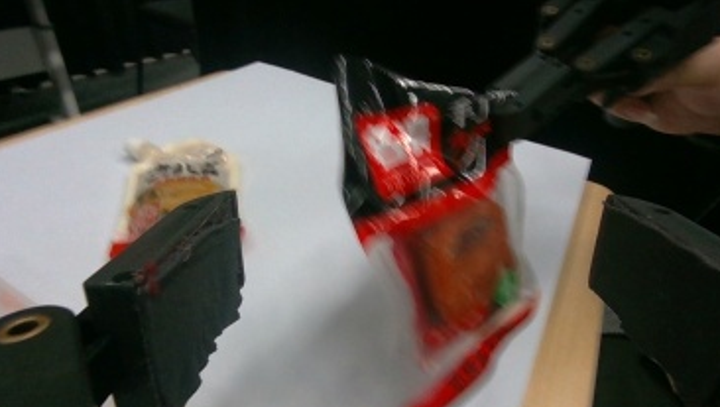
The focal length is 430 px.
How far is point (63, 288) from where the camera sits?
0.935 ft

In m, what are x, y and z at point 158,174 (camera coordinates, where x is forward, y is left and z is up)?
(0.380, 0.176, 0.026)

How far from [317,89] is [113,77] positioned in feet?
6.79

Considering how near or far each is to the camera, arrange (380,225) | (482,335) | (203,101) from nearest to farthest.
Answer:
(380,225), (482,335), (203,101)

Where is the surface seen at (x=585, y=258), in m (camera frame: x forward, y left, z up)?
(0.377, -0.204, -0.050)

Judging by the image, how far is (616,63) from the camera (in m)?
0.18

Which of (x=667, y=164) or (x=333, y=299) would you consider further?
(x=667, y=164)

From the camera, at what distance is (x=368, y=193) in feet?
0.49

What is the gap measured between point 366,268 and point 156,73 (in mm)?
2357

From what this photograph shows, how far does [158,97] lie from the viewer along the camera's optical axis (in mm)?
546

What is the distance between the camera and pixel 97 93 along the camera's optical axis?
6.710 ft

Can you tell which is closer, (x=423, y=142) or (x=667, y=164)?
(x=423, y=142)

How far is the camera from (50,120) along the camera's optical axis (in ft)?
5.76

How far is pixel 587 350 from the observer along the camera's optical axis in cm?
29.7

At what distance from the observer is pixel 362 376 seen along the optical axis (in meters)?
0.25

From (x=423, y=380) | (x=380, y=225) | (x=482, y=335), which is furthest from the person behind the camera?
(x=423, y=380)

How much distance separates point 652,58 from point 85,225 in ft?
1.25

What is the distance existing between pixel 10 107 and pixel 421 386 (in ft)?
7.27

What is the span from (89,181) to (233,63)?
1291mm

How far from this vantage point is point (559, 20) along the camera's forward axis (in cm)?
20.2

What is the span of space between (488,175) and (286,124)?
36.6 centimetres

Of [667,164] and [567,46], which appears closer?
[567,46]

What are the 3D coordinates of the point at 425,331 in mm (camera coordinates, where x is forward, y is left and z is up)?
(170, -26, -51)
